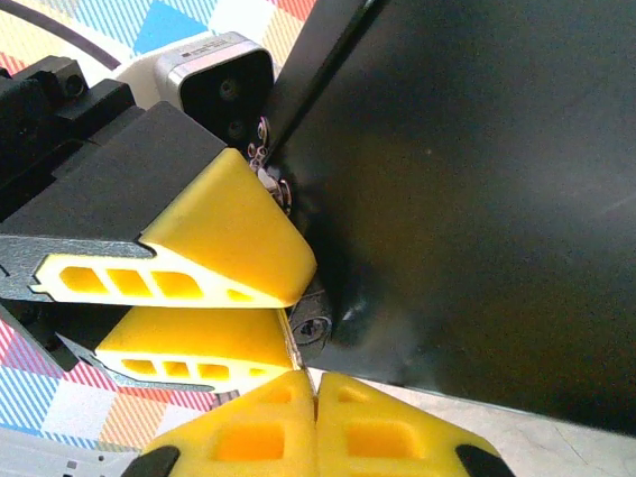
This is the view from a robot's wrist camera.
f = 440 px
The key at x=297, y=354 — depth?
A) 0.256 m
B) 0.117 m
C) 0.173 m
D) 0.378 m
B)

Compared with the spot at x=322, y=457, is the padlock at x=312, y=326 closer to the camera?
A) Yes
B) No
B)

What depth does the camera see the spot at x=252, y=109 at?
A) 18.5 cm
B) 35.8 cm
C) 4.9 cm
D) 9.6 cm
A)

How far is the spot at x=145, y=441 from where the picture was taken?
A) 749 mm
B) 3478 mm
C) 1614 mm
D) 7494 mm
A)

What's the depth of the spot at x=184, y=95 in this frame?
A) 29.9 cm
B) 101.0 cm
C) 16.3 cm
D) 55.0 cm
C)

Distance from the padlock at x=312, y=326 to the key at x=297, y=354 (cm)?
1.7 cm

